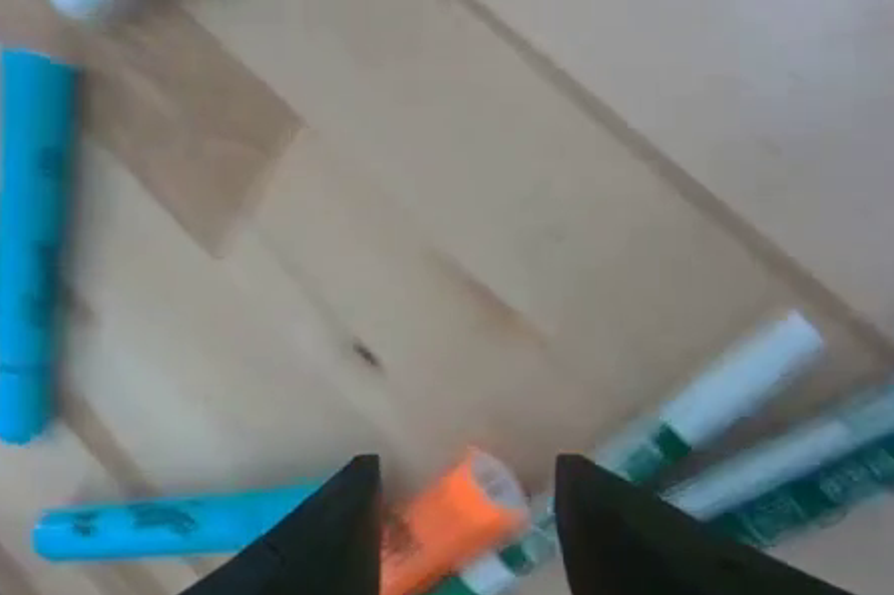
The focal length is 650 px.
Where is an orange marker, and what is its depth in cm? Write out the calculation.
Location: (468, 513)
Endpoints: (413, 502), (459, 565)
Size in pixels = √((459 − 413)² + (565 − 502)²) = 78 px
True size ≈ 1.8 cm
Depth = focal length × true size ÷ size in pixels = 650 × 1.8 ÷ 78 = 15.0 cm
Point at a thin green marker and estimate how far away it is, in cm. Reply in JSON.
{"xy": [774, 353], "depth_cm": 11.8}
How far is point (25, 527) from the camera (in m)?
0.242
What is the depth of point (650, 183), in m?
0.126
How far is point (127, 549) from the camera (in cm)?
19.2
